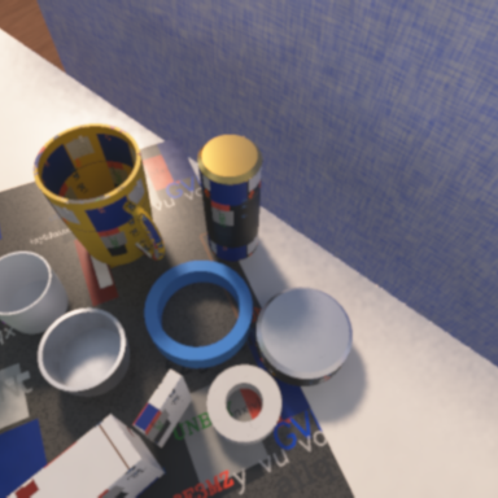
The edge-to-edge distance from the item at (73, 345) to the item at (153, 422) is 0.05 m.
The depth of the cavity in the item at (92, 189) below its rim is 0.11 m.
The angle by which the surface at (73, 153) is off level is 88°.
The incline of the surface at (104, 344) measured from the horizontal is 0°.
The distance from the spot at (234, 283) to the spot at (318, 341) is 0.10 m.
